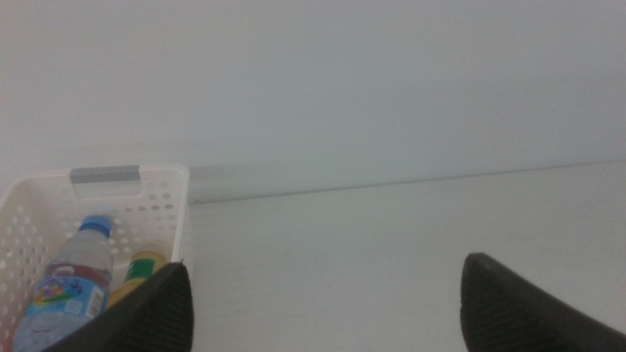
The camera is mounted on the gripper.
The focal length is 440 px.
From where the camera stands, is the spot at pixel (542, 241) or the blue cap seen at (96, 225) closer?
The blue cap seen at (96, 225).
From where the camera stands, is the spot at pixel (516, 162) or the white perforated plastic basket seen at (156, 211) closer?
The white perforated plastic basket seen at (156, 211).
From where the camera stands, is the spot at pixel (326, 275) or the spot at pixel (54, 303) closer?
The spot at pixel (54, 303).
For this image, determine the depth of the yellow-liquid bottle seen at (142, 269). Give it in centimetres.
~50.4 cm.
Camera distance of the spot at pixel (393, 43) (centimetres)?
~53.9 cm.
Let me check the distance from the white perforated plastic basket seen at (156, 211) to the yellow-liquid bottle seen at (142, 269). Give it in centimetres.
~6.9 cm.
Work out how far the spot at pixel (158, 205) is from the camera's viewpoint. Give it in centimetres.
~52.5 cm.
